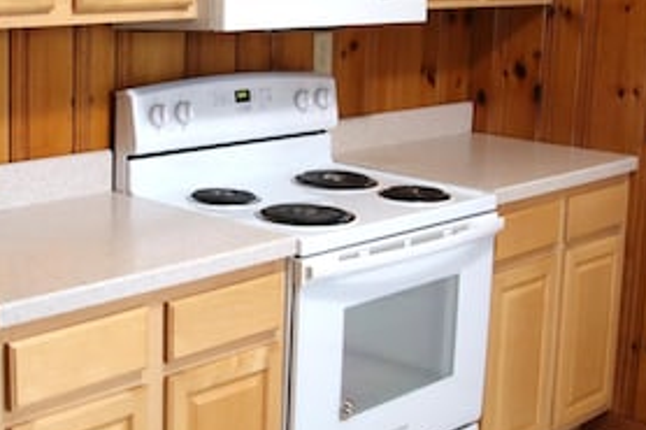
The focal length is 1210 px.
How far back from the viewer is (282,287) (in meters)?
2.58

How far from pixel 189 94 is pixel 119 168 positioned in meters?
0.26

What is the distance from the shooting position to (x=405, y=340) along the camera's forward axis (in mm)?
2965

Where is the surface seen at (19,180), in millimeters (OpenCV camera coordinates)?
(-682, -78, 2686)

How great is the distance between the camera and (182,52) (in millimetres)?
3013

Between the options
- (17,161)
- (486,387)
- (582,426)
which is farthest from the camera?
(582,426)

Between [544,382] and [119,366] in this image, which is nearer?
[119,366]

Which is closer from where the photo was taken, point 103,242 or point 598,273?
point 103,242

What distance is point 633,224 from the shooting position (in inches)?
150

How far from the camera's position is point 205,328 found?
2.43m

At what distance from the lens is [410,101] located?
382cm

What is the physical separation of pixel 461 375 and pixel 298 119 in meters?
0.79

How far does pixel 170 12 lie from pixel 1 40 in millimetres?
377

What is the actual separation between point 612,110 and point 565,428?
975 millimetres

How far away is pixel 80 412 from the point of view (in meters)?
2.23

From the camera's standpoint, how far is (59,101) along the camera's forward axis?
2739mm

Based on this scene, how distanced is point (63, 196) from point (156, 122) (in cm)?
29

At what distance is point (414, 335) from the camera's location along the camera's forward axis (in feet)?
9.82

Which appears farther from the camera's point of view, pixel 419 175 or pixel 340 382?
pixel 419 175

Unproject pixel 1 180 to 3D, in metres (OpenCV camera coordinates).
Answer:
(-0.72, -0.08, 2.65)

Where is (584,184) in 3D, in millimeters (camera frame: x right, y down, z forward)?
(745, -89, 3534)

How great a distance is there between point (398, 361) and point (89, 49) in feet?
3.43

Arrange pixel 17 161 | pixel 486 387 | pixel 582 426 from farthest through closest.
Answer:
pixel 582 426
pixel 486 387
pixel 17 161
